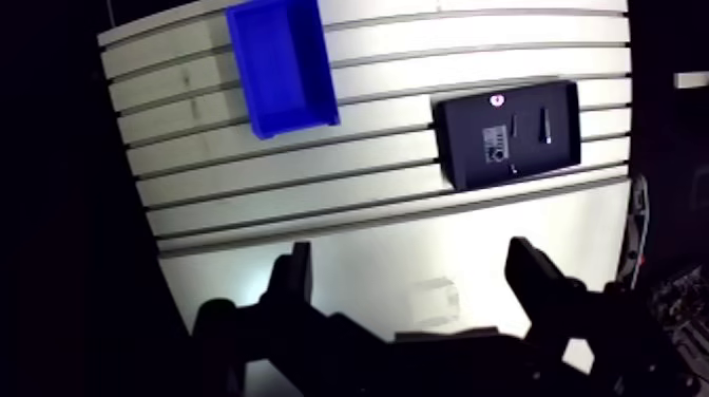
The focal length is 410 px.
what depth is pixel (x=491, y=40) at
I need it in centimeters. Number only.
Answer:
49.1
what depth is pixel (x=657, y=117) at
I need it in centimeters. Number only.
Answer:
146.1
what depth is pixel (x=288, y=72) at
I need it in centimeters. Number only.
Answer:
50.0
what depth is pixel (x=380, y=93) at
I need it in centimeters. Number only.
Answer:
51.8
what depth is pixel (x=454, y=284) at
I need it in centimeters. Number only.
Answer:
62.1
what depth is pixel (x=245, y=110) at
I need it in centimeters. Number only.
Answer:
51.9
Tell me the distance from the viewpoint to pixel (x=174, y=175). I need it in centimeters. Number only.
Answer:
54.9
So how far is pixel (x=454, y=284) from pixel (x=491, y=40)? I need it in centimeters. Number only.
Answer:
37.4
